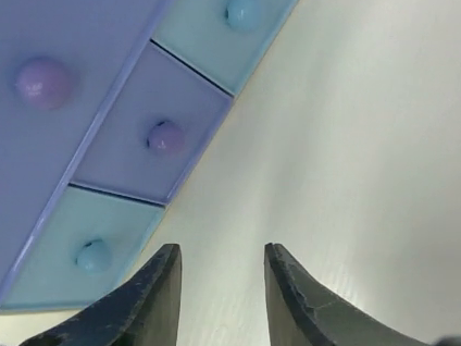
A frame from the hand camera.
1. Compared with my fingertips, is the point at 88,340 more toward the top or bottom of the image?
bottom
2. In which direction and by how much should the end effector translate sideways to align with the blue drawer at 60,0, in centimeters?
5.6 centimetres to the left
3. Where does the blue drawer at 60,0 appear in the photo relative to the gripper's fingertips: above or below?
above
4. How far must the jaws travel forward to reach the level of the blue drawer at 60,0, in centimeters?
approx. 7.6 centimetres
